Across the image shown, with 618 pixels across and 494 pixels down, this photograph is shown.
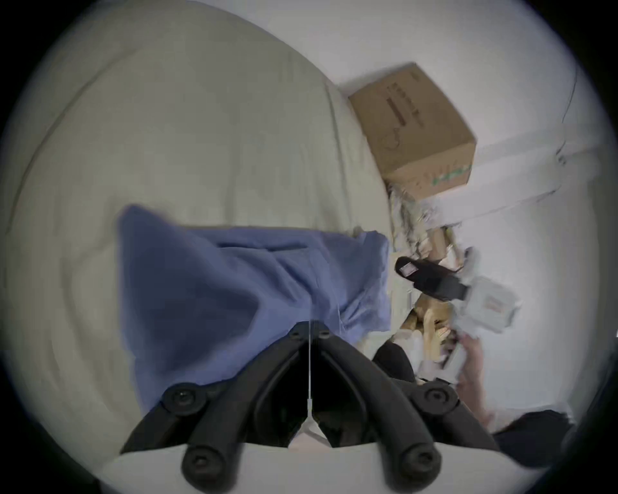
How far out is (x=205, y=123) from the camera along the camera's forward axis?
154 mm

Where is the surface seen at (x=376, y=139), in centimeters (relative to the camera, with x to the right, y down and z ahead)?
(33.3, -53.4, 76.1)

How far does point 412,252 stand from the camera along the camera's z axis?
28.32 inches

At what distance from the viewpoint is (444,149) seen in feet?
1.826

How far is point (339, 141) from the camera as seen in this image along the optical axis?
0.448 meters

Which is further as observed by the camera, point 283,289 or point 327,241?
point 327,241

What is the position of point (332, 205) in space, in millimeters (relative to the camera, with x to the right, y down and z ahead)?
(43, -77, 320)

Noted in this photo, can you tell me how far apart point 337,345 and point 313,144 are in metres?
0.352

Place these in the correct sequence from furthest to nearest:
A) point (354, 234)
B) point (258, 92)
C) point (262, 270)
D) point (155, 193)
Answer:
point (354, 234)
point (258, 92)
point (262, 270)
point (155, 193)

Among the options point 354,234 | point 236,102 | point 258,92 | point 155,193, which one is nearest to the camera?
point 155,193

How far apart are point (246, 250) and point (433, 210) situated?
1.541m

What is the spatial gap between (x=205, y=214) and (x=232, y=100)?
0.188 metres

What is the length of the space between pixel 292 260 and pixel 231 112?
211 millimetres

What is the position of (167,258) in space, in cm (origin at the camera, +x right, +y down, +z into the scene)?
(-10.5, 0.8, 10.9)

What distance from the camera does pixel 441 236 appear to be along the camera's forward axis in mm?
1553

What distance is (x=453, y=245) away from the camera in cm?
204.0

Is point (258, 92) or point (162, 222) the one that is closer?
point (162, 222)

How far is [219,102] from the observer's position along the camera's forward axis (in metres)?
0.171

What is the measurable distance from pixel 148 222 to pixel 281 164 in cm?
18.6

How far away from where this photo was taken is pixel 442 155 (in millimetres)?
576

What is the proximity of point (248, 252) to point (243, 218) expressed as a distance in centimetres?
3.6

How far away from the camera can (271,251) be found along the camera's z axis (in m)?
0.189

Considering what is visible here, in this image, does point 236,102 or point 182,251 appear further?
point 236,102
